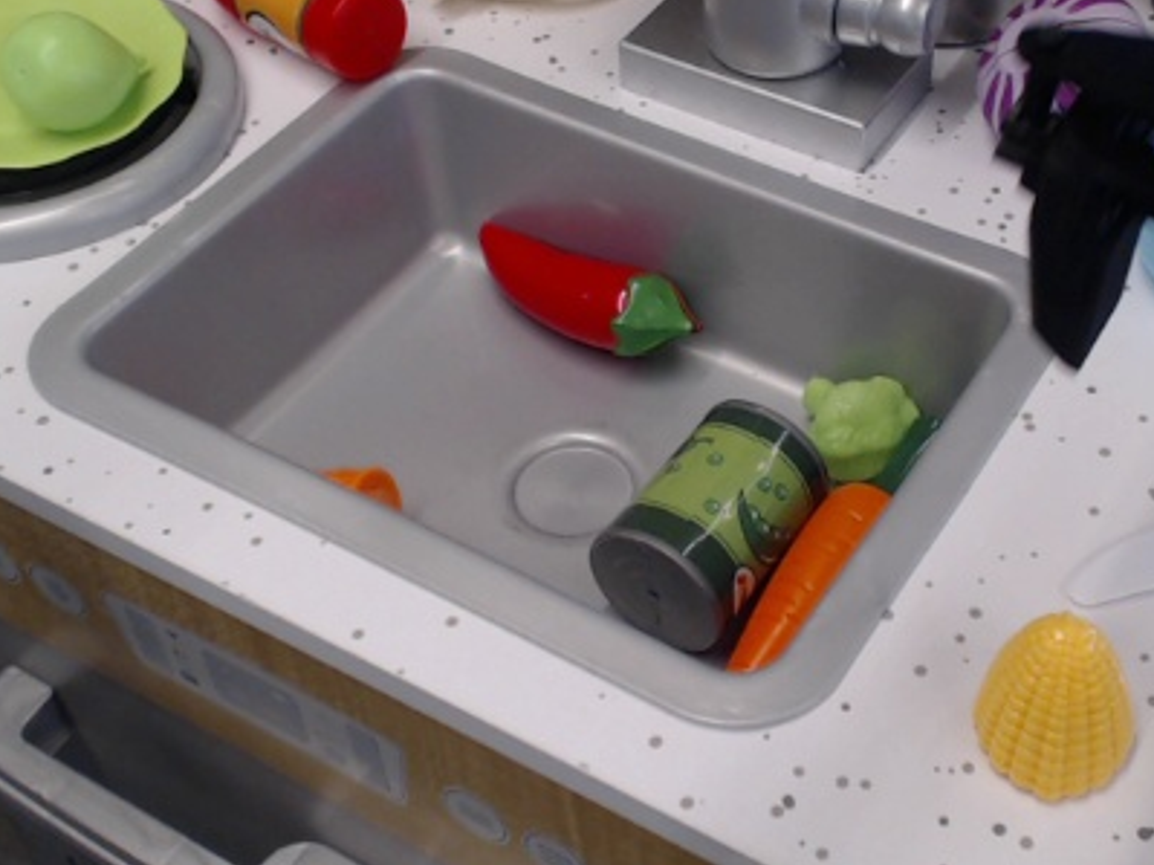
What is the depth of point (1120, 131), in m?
0.326
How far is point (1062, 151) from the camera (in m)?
0.327
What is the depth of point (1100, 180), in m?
0.326
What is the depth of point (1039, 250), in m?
0.341
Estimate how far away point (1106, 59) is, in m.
0.322
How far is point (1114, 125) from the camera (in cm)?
32.7
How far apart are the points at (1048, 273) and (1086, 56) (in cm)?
4.4
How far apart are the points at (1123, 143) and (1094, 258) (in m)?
0.023
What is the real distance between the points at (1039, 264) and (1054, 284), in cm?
0.5
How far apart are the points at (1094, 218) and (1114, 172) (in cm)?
0.9
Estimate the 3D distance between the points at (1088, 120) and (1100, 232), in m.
0.021
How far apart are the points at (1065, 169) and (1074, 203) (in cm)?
0.7
